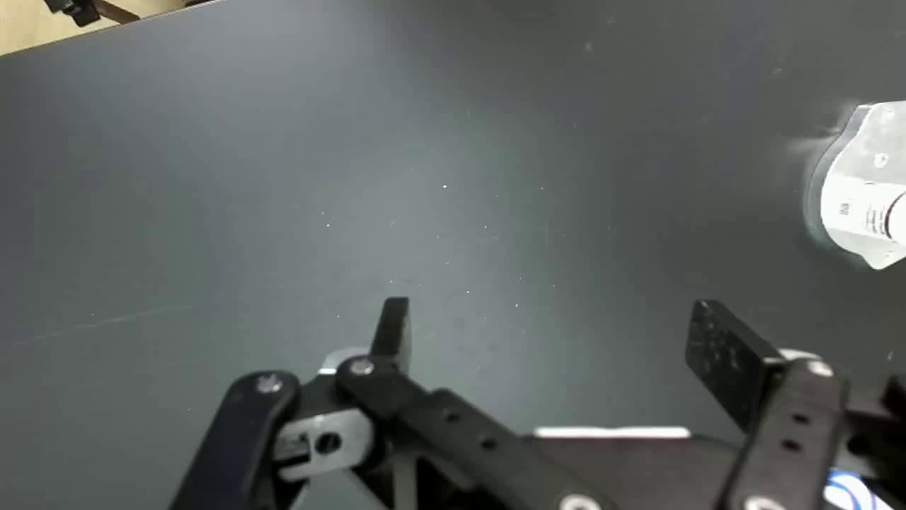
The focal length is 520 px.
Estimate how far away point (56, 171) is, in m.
0.46
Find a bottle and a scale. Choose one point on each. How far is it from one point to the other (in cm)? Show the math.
Bottle: at (857, 206), depth ≈ 54.3 cm
Scale: at (877, 151), depth ≈ 56.1 cm
Gap in the image plane ≈ 7.0 cm
Depth gap = 56.1 − 54.3 = 1.8 cm
Total distance = √(gap in the image plane² + depth gap²) = √(7.0² + 1.8²) = 7.2 cm
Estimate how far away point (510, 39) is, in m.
0.49
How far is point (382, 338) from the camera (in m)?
0.13
